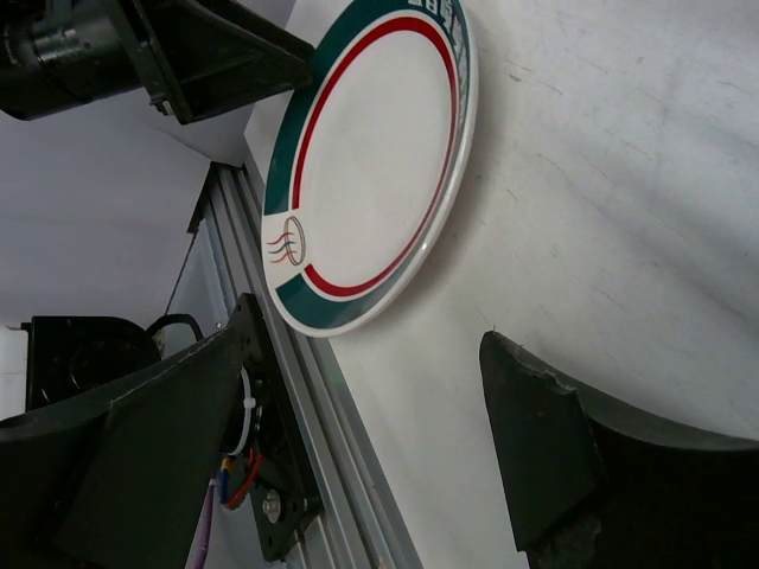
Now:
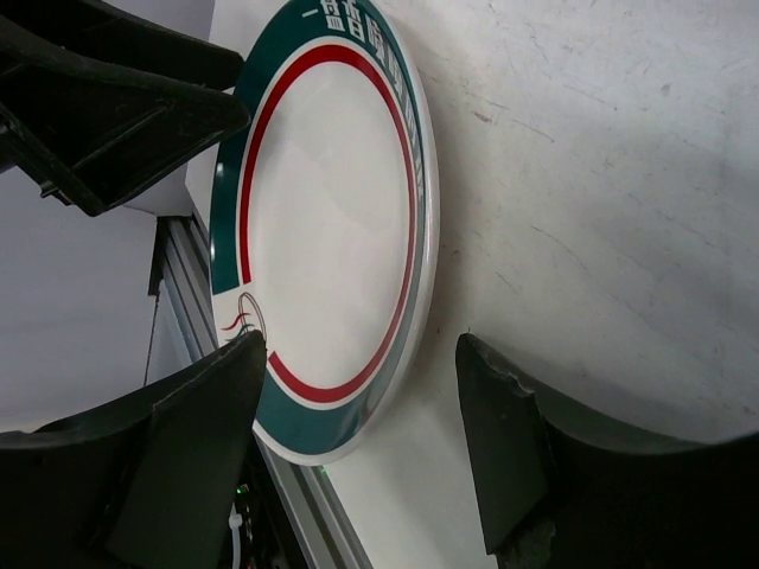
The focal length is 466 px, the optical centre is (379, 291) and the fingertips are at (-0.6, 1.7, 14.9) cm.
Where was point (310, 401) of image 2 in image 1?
[334, 296]
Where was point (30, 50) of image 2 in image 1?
out of view
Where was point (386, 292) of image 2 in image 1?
[416, 210]
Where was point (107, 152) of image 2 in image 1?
[206, 77]
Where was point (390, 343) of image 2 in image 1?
[414, 241]
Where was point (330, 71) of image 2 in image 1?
[399, 39]
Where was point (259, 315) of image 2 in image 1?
[301, 235]
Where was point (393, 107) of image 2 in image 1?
[449, 63]
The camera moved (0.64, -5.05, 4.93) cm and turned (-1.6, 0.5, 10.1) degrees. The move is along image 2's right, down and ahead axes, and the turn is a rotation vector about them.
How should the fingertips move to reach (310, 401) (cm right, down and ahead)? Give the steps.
Same point in image 1: (334, 296)
Lens distortion: small
Without the rotation = (334, 296) rotated by (1.6, -0.5, -10.1) degrees = (330, 291)
Disparity in y = 291 - 401 = -110 px
Pixels from centre = 291 - 291 = 0 px
Depth = (focal length × move down - pixels from centre × move ahead) / disparity = (466 × (-5.05) - 0 × 4.93) / (-110) = (-2353.3 - 0) / (-110) = -2353.3 / (-110) = 21.4 cm
Right of the camera = (x - centre x) × depth / focal length = (310 - 379) × 21.4 / 466 = -3.2 cm
Down from the camera = (y - centre y) × depth / focal length = (401 - 291) × 21.4 / 466 = 5.1 cm
Offset = (right, down, depth) - fingertips = (-3.2, 5.1, 21.4) - (-0.6, 1.7, 14.9) = (-2.6, 3.4, 6.5) cm
Is that point where the fingertips would close? no
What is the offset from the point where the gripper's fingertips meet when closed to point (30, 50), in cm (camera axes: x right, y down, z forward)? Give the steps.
Same point in image 1: out of view, so can't triangulate
Estimated depth ≈ 17.5 cm
Right of the camera ≈ -13.3 cm
Down from the camera ≈ -9.2 cm
Offset = (right, down, depth) - fingertips = (-13.3, -9.2, 17.5) - (-0.6, 1.7, 14.9) = (-12.7, -10.9, 2.6) cm
Is that point where the fingertips would close? no
